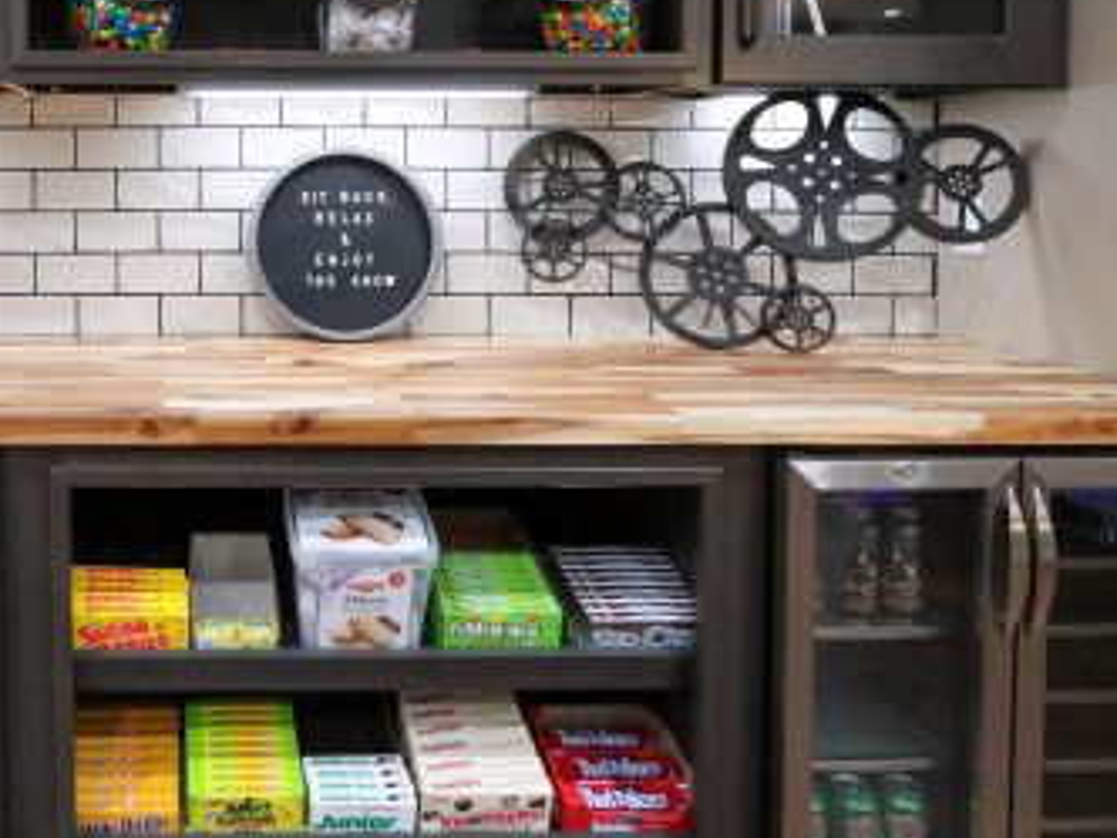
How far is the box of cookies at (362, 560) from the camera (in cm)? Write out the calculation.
Edge pixels: (361, 488), (361, 650)
Physical size ≈ 20.9 cm
Size in pixels = 650 - 488 = 162 px
Focal length ≈ 2320 px
Depth = focal length · physical size / size in pixels = 2320 · 20.9 / 162 = 299.3 cm
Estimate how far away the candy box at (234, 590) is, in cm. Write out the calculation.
Edge pixels: (234, 531), (234, 650)
Physical size ≈ 16.0 cm
Size in pixels = 650 - 531 = 119 px
Depth = focal length · physical size / size in pixels = 2320 · 16.0 / 119 = 311.9 cm
